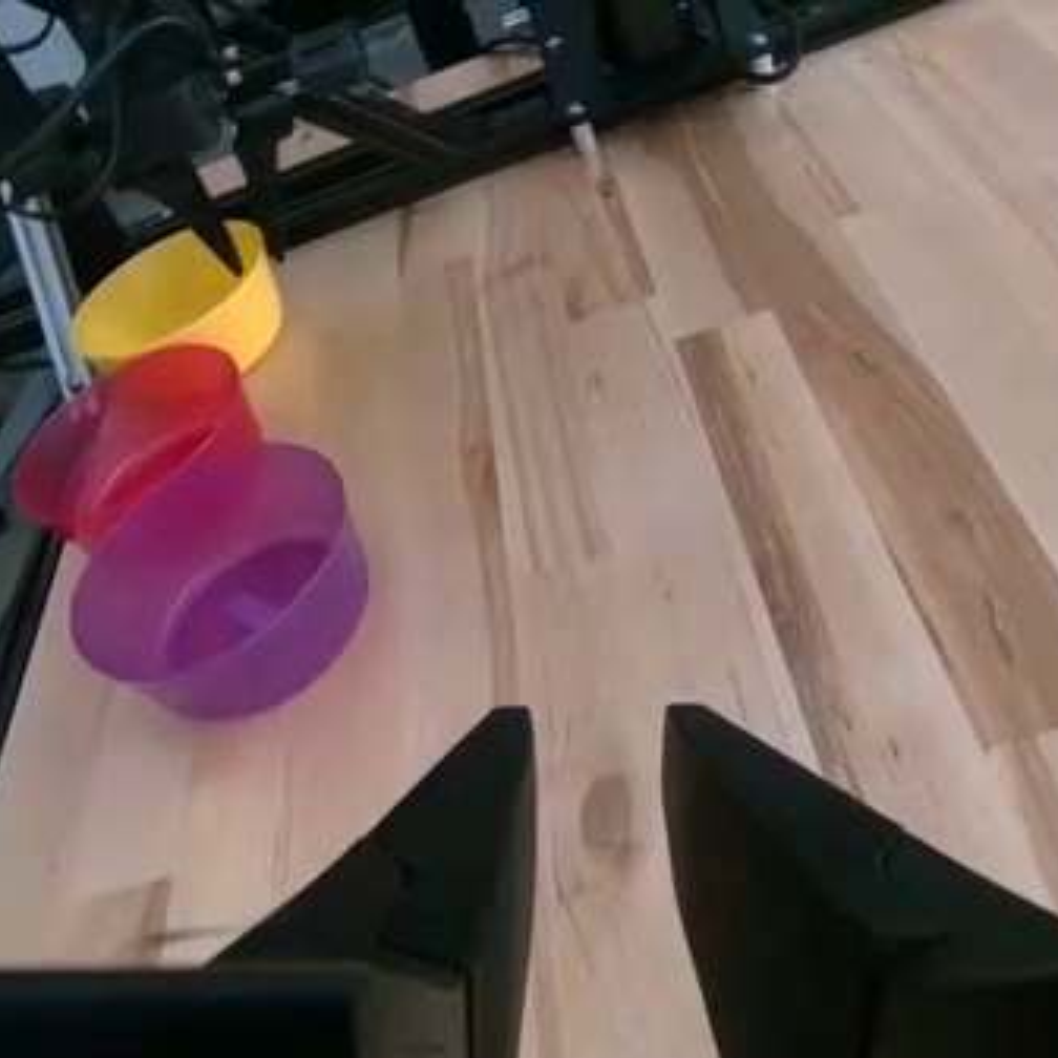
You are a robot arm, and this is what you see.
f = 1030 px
The true width of the purple bowl near <225, 580> is 0.117 meters.
Of the yellow bowl near <168, 300> and the purple bowl near <225, 580>, nearest the camera position is the purple bowl.
